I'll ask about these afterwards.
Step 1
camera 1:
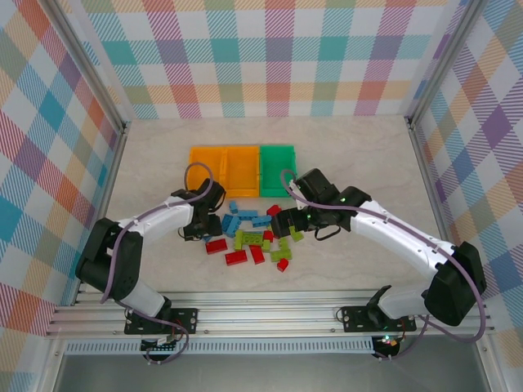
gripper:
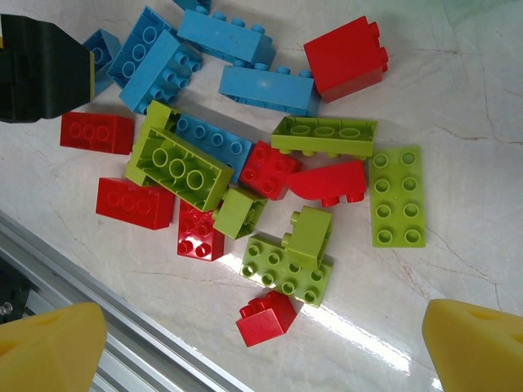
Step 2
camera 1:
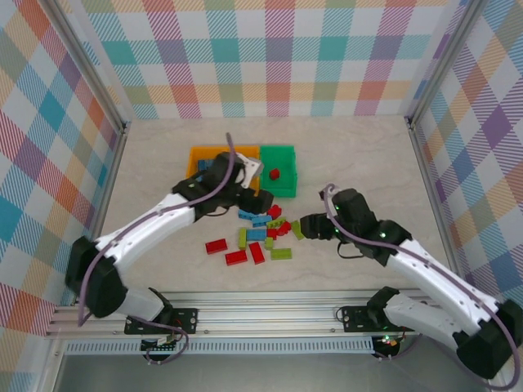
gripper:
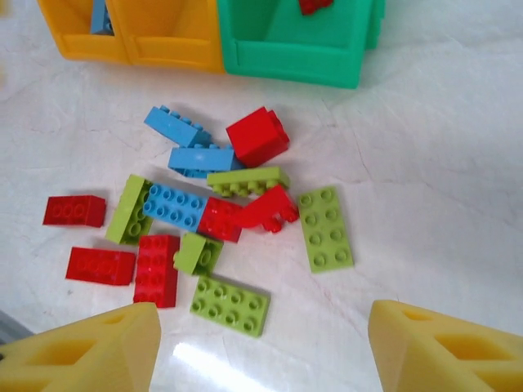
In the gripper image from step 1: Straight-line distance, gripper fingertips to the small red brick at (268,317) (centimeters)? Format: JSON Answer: {"value_cm": 12.9}
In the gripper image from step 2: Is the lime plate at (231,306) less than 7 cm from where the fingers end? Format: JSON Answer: {"value": false}
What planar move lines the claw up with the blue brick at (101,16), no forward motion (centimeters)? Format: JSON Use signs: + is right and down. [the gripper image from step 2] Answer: {"right_cm": -19.0, "down_cm": -9.8}
